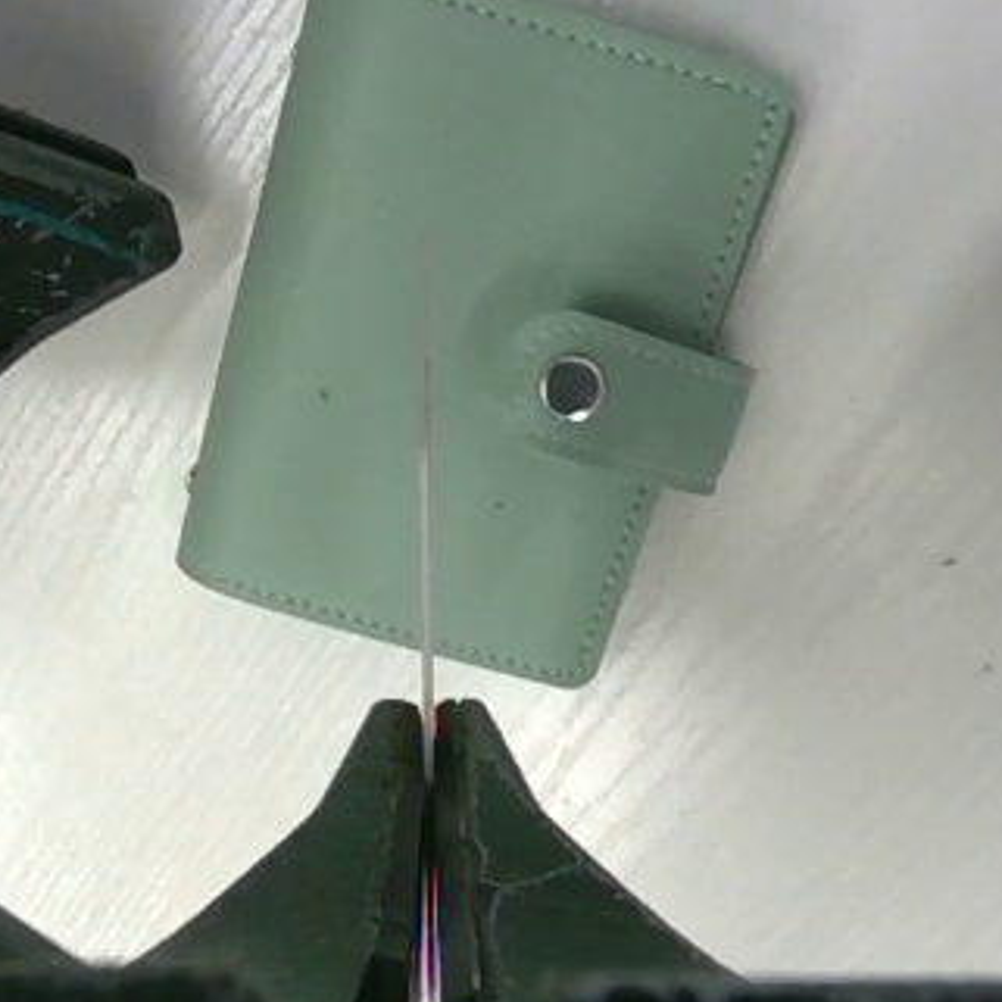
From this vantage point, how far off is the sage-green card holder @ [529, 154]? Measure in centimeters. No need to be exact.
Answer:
around 20 cm
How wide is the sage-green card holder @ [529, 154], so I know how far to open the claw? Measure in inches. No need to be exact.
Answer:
around 3 in
